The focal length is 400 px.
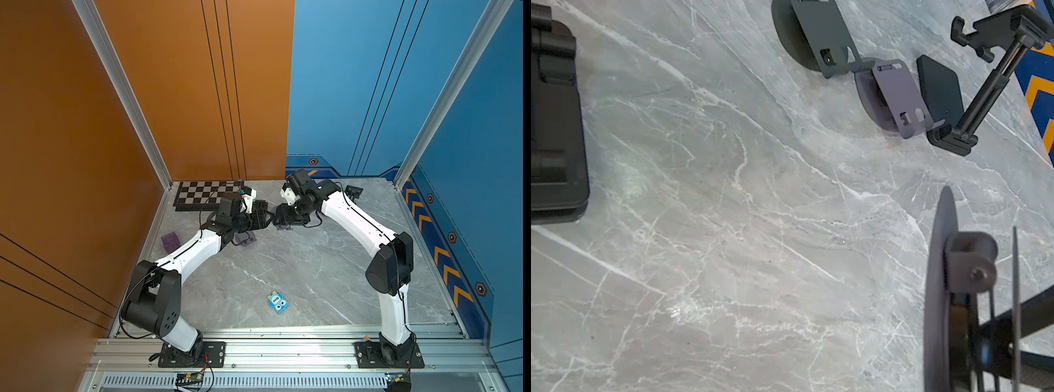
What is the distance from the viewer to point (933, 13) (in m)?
0.518

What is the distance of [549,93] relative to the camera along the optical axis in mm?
240

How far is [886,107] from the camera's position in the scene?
15.95 inches

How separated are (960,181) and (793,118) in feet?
0.707

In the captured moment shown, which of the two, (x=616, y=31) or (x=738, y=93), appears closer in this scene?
(x=616, y=31)

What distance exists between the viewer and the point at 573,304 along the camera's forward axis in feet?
0.762

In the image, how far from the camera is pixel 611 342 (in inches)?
9.24

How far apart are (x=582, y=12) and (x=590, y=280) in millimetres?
161

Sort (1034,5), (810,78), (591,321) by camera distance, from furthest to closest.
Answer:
(1034,5)
(810,78)
(591,321)

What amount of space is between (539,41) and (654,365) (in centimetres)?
17.3

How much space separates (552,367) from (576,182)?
8.4 centimetres

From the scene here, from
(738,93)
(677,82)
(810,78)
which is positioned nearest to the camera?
(677,82)

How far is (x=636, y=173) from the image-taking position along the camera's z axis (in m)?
0.268

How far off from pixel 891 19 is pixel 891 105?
140mm

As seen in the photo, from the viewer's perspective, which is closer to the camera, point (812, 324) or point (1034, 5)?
point (812, 324)

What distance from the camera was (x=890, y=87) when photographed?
0.392 m

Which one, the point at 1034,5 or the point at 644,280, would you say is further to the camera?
the point at 1034,5

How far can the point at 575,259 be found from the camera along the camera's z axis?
0.240m

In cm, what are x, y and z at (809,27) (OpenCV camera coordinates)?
(1.7, -14.1, 35.9)

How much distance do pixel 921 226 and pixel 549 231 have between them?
0.285 meters

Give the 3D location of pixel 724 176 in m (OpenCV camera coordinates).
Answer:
(-0.044, -0.013, 0.296)

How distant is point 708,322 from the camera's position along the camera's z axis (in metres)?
0.260

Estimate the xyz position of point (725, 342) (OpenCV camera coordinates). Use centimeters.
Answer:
(-3.8, 8.3, 26.0)
